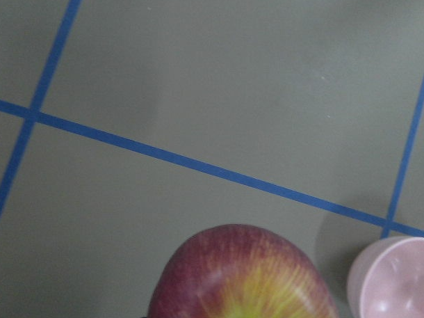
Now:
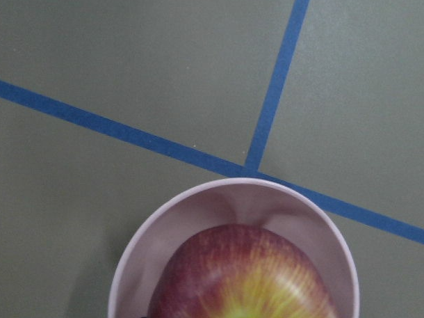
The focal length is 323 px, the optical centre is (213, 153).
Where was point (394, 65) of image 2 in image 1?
out of view
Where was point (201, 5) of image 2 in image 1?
[377, 134]
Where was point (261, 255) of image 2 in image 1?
moved
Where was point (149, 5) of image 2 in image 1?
[350, 136]
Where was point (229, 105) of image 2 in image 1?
[392, 190]
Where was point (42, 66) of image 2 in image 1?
[298, 177]
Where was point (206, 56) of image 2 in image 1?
[380, 163]
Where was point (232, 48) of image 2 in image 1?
[393, 157]
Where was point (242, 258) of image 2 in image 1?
moved
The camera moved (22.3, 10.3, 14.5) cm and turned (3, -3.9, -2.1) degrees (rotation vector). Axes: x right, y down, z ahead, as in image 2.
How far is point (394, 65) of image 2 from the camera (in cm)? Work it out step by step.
In image 1: out of view, so can't triangulate
Estimated depth ≈ 23.1 cm
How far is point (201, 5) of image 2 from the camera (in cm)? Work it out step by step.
In image 1: (377, 134)
Lens distortion: small
With the camera's turn undone = (377, 134) rotated by (-3, 3.9, 2.1) degrees = (406, 157)
Parallax in x = 406 - 201 = 205 px
Pixels from centre = 406 - 213 = 193 px
Depth = (focal length * move right - pixels from centre * move ahead) / parallax = (323 * 22.3 - 193 * 14.5) / 205 = (7202.9 - 2798.5) / 205 = 4404.4 / 205 = 21.5 cm
